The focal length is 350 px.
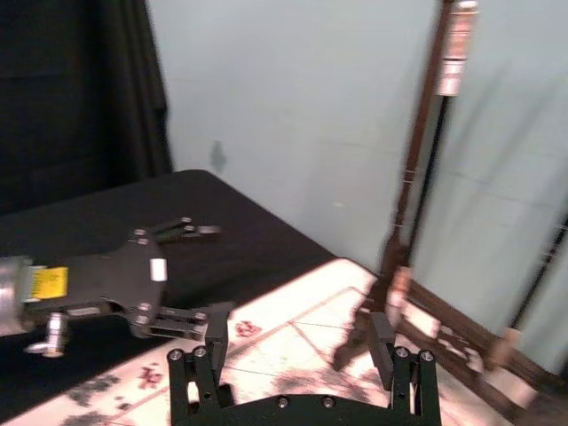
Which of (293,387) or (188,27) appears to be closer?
(293,387)

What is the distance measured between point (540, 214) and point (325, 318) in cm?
23.6

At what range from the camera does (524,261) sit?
32.0 centimetres

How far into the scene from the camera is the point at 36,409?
12.16 inches

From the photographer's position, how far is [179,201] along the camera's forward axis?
0.645 metres

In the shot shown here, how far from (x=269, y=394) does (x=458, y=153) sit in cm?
29.1

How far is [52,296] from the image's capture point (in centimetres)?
24.6

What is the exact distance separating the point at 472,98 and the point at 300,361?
0.300 metres

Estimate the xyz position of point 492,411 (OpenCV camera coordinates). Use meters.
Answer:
(0.189, 0.178, 0.311)

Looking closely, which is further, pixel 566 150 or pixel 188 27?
pixel 188 27

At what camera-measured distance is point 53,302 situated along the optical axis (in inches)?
9.61

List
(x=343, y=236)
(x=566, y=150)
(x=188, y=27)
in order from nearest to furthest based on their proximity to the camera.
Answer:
(x=566, y=150) < (x=343, y=236) < (x=188, y=27)

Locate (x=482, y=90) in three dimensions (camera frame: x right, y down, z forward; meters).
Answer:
(0.176, -0.108, 0.305)

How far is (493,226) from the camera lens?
33.2 cm

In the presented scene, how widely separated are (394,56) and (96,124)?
0.703m

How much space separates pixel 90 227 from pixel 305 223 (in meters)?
0.354

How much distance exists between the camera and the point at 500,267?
0.338 meters

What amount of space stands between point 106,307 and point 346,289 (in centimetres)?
28.2

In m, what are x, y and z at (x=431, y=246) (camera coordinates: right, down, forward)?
(0.168, 0.037, 0.391)

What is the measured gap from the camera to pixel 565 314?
0.306 meters

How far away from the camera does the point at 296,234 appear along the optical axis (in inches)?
21.82

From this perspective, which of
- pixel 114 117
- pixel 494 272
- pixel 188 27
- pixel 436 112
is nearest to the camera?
pixel 436 112

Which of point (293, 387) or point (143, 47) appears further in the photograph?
point (143, 47)
